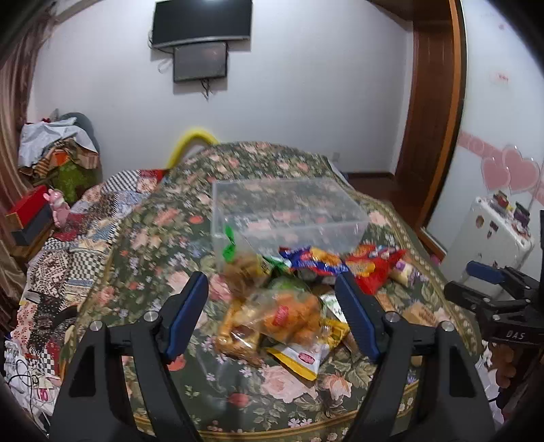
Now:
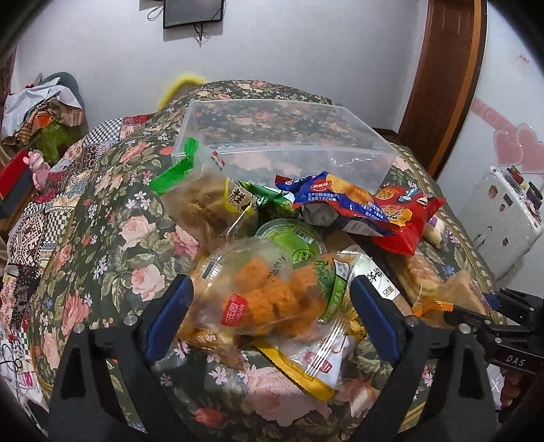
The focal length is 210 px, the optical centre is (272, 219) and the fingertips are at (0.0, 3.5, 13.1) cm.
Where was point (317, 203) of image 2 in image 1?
[304, 268]
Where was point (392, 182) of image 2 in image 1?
[371, 238]
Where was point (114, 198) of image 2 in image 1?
[156, 255]
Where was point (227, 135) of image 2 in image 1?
[240, 203]
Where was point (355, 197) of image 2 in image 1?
[328, 262]
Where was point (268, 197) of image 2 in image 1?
[274, 264]
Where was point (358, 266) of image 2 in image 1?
[330, 305]
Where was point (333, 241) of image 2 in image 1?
[316, 289]
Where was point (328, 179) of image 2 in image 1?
[311, 251]
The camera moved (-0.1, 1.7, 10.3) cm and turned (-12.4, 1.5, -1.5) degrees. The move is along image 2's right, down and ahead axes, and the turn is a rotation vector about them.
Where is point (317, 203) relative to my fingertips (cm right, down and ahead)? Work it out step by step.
Same point in image 1: (304, 268)
Lens distortion: too large to triangulate
Estimated depth ≈ 15.2 cm
Right of the camera = (x - centre x) * depth / focal length = (317 - 272) * 15.2 / 210 = 3.3 cm
Down from the camera = (y - centre y) * depth / focal length = (203 - 219) * 15.2 / 210 = -1.2 cm
From the fingertips = (right, down, depth) - fingertips = (3.3, -1.2, 15.2) - (0.0, 3.5, 13.1) = (3.3, -4.7, 2.1) cm
Is that point where the fingertips would close? no
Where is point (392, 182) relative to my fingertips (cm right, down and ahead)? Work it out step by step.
Same point in image 1: (371, 238)
Lens distortion: too large to triangulate
Estimated depth ≈ 28.7 cm
Right of the camera ≈ 18.9 cm
Down from the camera ≈ -5.8 cm
From the fingertips = (right, down, depth) - fingertips = (18.9, -5.8, 28.7) - (0.0, 3.5, 13.1) = (18.9, -9.3, 15.6) cm
Is that point where the fingertips would close? no
